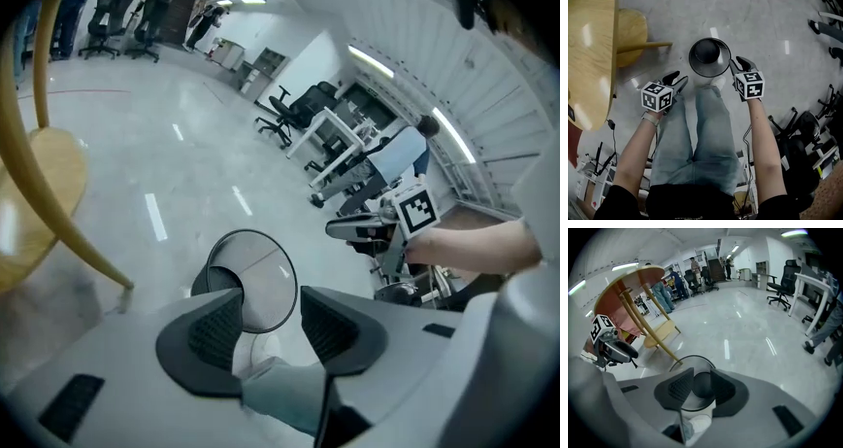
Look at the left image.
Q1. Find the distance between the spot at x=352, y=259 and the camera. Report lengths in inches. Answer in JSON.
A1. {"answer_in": 53.7}

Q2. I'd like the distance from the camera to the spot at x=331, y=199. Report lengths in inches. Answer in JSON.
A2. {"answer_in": 76.0}

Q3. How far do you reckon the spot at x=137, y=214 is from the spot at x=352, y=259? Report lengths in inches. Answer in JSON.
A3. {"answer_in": 63.4}

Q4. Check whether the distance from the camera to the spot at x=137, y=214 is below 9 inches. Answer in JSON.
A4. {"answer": false}

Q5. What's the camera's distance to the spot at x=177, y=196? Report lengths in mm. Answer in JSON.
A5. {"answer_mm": 528}

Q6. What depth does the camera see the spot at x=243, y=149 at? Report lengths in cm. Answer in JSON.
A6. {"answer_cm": 111.5}

